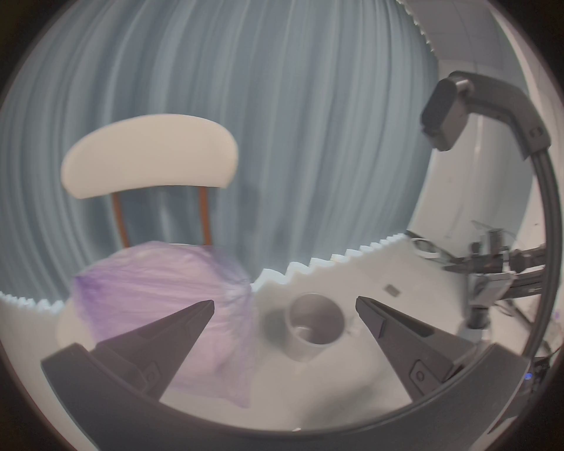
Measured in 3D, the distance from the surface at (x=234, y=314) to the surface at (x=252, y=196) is 0.455 m.
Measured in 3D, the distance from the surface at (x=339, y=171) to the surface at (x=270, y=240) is 0.509 m.
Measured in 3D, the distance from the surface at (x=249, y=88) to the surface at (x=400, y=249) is 1.900 m.
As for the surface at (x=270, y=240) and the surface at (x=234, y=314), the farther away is the surface at (x=270, y=240).
